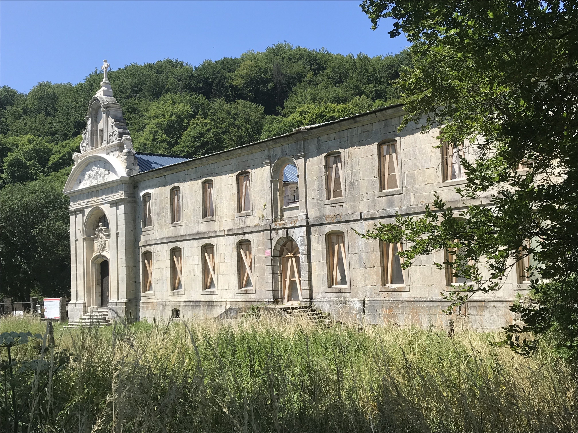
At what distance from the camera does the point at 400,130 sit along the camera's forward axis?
7965 mm

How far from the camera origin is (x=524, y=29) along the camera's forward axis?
18.1 feet

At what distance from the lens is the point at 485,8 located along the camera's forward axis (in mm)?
5199

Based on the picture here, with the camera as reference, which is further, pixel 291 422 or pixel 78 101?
pixel 78 101

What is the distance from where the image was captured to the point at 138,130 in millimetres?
66250

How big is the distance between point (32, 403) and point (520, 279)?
587 inches

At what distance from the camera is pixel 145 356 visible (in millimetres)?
7168

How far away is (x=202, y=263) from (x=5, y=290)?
78.5 feet

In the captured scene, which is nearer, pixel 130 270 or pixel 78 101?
pixel 130 270

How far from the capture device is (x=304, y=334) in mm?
9352

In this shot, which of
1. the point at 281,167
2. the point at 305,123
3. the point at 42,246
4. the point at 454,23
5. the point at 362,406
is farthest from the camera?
the point at 305,123

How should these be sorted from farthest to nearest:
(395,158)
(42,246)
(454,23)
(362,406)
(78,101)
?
(78,101) → (42,246) → (395,158) → (362,406) → (454,23)

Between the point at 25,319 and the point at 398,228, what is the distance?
22.1m

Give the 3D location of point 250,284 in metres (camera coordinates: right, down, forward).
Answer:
(-1.58, 2.77, 25.14)

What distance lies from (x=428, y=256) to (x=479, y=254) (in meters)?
13.2

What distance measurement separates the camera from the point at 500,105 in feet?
21.0

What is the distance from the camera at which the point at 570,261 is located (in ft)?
18.5

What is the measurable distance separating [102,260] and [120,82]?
1859 inches

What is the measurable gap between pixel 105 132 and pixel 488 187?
28.5 m

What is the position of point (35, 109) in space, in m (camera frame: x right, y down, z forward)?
(-30.35, -12.82, 73.62)

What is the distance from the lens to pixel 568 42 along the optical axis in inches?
212

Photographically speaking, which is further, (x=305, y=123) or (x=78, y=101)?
(x=78, y=101)

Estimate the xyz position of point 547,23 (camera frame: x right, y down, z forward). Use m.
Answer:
(2.25, -1.68, 5.34)
